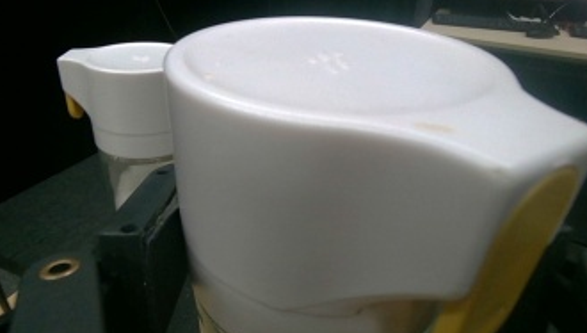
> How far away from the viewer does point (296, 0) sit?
It's 149.6 centimeters away.
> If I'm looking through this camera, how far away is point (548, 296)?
About 7.4 centimeters.
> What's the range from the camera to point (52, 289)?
It's 6.1 centimeters away.
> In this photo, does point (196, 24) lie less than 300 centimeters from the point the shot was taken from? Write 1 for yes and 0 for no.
1
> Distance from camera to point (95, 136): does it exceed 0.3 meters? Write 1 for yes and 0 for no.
0
